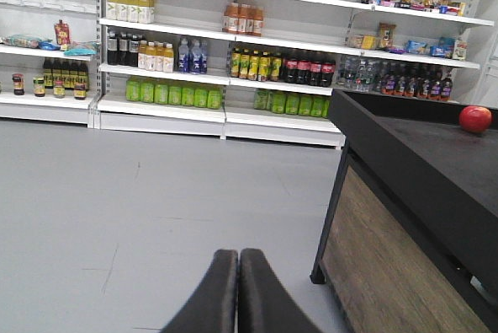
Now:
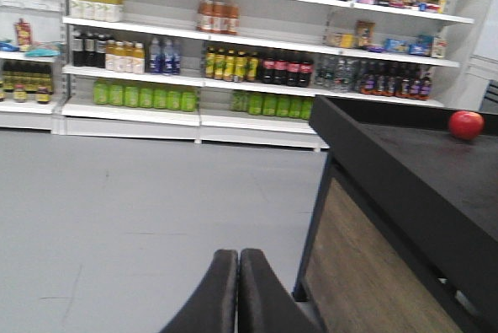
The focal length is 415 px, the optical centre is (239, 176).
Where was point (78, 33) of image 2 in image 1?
[113, 33]
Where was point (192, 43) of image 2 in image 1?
[218, 44]
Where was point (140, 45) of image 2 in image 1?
[170, 46]
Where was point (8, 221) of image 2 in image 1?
[52, 204]
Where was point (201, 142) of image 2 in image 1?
[226, 138]
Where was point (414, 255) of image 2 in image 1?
[419, 229]
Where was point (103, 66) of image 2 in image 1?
[136, 64]
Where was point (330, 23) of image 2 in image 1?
[352, 25]
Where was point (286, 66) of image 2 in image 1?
[308, 66]
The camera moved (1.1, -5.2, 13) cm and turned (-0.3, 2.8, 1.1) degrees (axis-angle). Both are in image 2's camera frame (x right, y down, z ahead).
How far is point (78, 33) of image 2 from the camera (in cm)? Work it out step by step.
Same point in image 1: (113, 33)
Lens distortion: small
Corrected for the turn = (113, 33) rotated by (0.3, -2.8, -1.1) degrees = (87, 31)
Parallax in x = 87 - 78 = 9 px, too small to triangulate
Estimated depth ≈ 276.4 cm
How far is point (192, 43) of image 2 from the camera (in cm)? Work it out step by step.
Same point in image 1: (218, 44)
Lens distortion: small
Corrected for the turn = (218, 44) rotated by (0.3, -2.8, -1.1) degrees = (195, 42)
Parallax in x = 195 - 192 = 3 px, too small to triangulate
Estimated depth ≈ 308.3 cm
